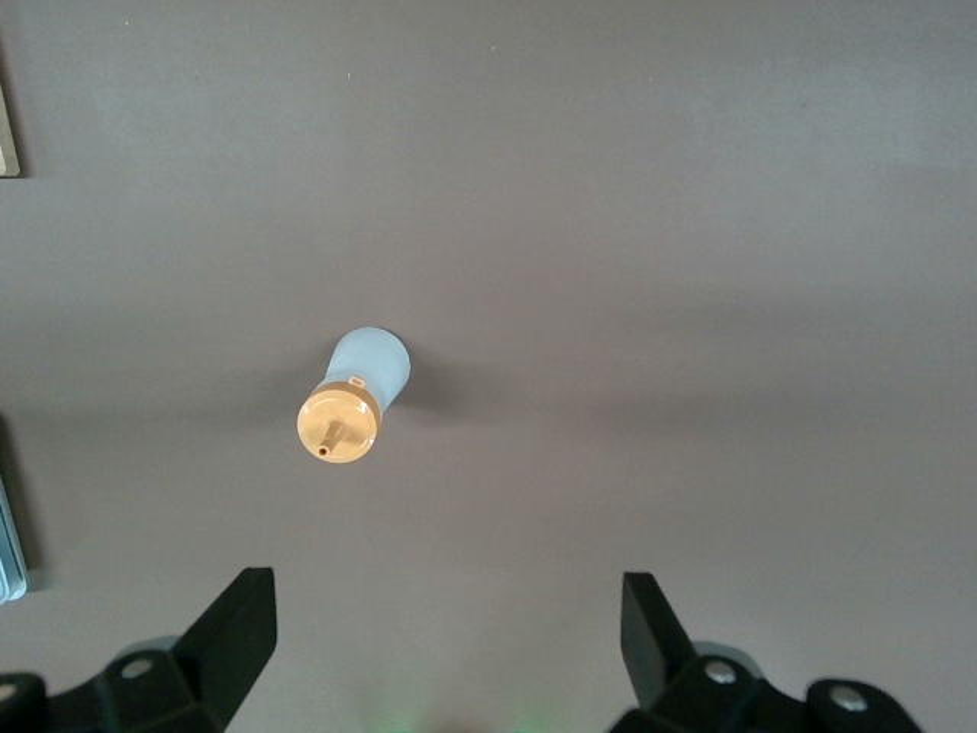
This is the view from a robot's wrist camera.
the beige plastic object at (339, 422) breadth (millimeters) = 54
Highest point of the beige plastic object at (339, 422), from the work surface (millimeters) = 183
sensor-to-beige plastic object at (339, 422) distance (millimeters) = 392
